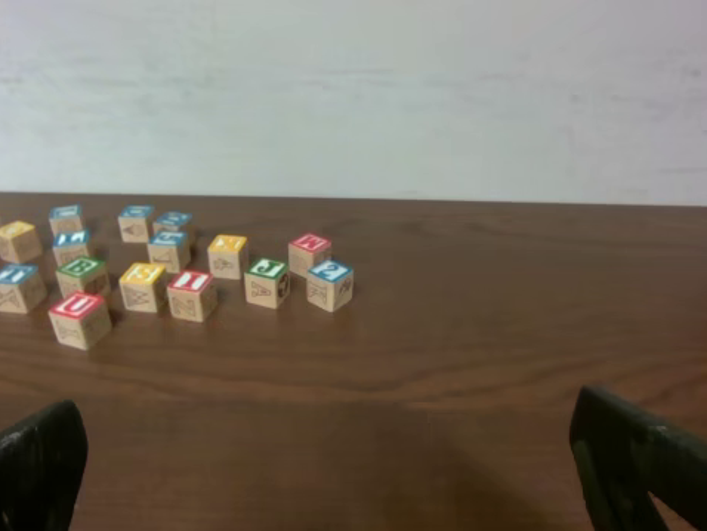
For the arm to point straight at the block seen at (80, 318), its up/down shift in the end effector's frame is 4.4 in down.
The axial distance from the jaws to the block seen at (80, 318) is 9.1 in.
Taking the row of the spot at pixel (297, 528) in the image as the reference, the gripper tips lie above it.
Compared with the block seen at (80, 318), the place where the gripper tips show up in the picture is lower.
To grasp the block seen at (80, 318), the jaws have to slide left.
